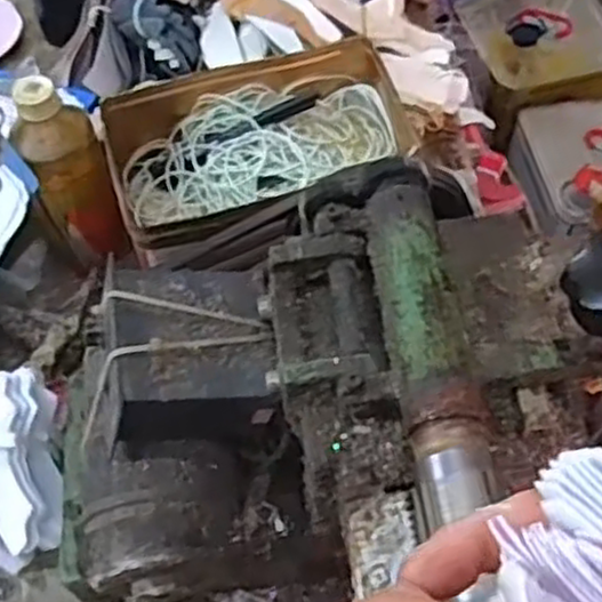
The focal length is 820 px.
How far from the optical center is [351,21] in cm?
79.8

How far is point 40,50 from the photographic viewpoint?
0.875m

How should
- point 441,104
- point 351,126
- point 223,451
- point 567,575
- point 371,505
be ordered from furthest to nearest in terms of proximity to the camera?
point 441,104 > point 351,126 > point 223,451 > point 371,505 > point 567,575

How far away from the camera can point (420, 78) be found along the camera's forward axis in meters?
0.775

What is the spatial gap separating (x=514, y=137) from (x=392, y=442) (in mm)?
1015

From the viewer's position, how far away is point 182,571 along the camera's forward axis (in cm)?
44.5

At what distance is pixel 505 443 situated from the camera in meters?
0.397

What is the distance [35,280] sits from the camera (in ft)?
2.356

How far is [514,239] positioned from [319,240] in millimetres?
113

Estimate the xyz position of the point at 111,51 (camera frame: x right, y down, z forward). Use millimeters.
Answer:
(-188, -247, 816)

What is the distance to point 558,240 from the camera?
3.896 ft

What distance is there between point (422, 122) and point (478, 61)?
0.647 m

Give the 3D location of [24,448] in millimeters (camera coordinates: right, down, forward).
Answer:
(-189, 101, 562)

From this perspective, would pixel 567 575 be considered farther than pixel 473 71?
No

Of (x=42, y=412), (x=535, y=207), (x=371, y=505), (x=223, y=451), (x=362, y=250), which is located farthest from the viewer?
(x=535, y=207)

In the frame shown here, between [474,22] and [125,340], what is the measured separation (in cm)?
114.9

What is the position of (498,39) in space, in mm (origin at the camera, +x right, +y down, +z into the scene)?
(326, -431, 1362)

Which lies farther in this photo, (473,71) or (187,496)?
(473,71)

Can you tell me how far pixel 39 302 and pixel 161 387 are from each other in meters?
0.327

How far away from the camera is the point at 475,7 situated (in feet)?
4.657

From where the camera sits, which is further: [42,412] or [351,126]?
[351,126]

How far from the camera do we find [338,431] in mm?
408

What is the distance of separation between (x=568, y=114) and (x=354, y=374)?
1042 mm
